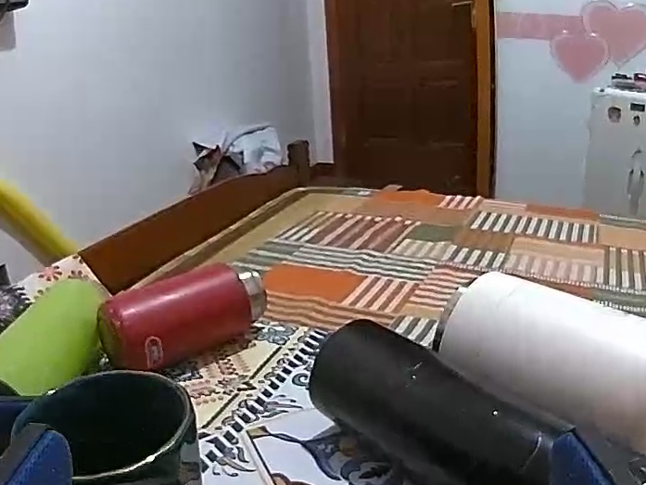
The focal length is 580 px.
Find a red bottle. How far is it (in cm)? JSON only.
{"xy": [150, 326], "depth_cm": 38.7}
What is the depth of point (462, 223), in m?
1.235
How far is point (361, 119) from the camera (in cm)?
296.2
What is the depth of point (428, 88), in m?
2.725
